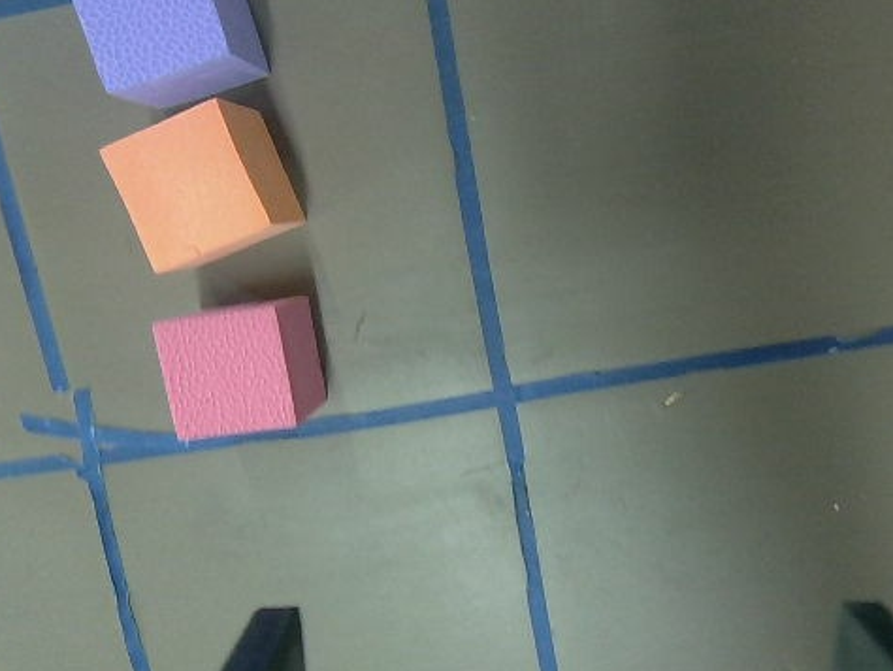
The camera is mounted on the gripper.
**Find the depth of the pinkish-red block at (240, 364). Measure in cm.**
41.4cm

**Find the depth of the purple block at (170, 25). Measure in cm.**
37.3cm

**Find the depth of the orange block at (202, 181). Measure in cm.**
39.3cm

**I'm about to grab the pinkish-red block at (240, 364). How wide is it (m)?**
0.076m

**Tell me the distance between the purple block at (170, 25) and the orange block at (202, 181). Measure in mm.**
65mm

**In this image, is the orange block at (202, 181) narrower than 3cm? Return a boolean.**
False

